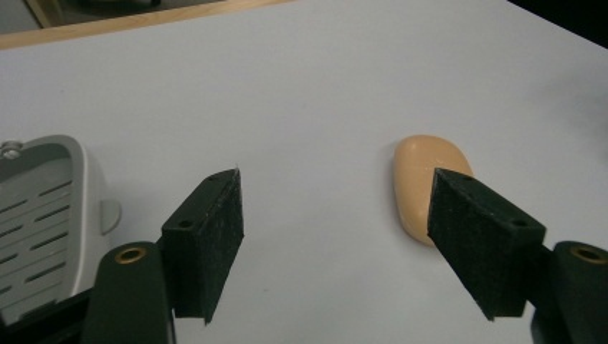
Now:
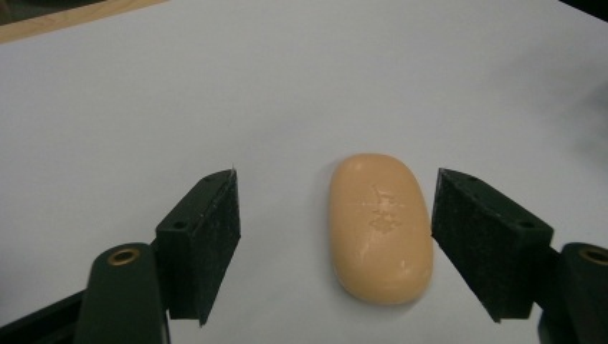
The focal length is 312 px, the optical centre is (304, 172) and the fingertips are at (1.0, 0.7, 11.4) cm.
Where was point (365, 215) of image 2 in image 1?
[422, 185]
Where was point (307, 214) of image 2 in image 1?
[370, 183]
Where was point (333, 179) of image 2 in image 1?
[395, 156]
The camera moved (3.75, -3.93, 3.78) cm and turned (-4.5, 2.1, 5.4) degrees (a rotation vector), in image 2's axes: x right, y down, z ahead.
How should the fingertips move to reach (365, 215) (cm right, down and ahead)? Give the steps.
Same point in image 1: (422, 185)
Lens distortion: small
Corrected for the turn = (422, 185) rotated by (4.5, -2.1, -5.4) degrees = (409, 150)
Shift in y = 150 - 215 = -65 px
Pixels from centre = 150 - 172 = -22 px
Depth = (focal length · move down - pixels from centre · move ahead) / shift = (312 · (-3.93) - (-22) · 3.78) / (-65) = (-1226.16 - (-83.16)) / (-65) = -1143 / (-65) = 17.6 cm
Right of the camera = (x - centre x) · depth / focal length = (365 - 304) · 17.6 / 312 = 3.4 cm
Down from the camera = (y - centre y) · depth / focal length = (215 - 172) · 17.6 / 312 = 2.4 cm
From the fingertips = (right, down, depth) - fingertips = (3.4, 2.4, 17.6) - (1.0, 0.7, 11.4) = (2.4, 1.7, 6.2) cm
Between the fingers? no
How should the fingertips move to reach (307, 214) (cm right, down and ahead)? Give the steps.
Same point in image 1: (370, 183)
Lens distortion: small
Corrected for the turn = (370, 183) rotated by (4.5, -2.1, -5.4) degrees = (358, 153)
Shift in y = 153 - 214 = -61 px
Pixels from centre = 153 - 172 = -19 px
Depth = (focal length · move down - pixels from centre · move ahead) / shift = (312 · (-3.93) - (-19) · 3.78) / (-61) = (-1226.16 - (-71.82)) / (-61) = -1154.34 / (-61) = 18.9 cm
Right of the camera = (x - centre x) · depth / focal length = (307 - 304) · 18.9 / 312 = 0.2 cm
Down from the camera = (y - centre y) · depth / focal length = (214 - 172) · 18.9 / 312 = 2.5 cm
From the fingertips = (right, down, depth) - fingertips = (0.2, 2.5, 18.9) - (1.0, 0.7, 11.4) = (-0.8, 1.8, 7.5) cm
Between the fingers? no
